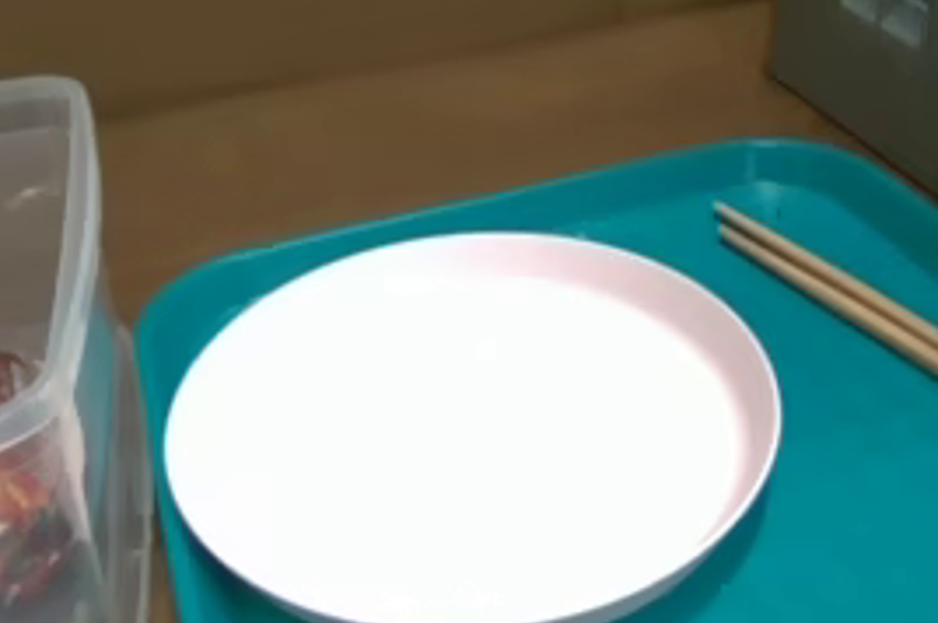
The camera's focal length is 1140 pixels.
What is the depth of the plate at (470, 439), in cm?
34.1
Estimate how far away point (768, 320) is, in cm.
41.2
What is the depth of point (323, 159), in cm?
54.0
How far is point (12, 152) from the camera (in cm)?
36.0
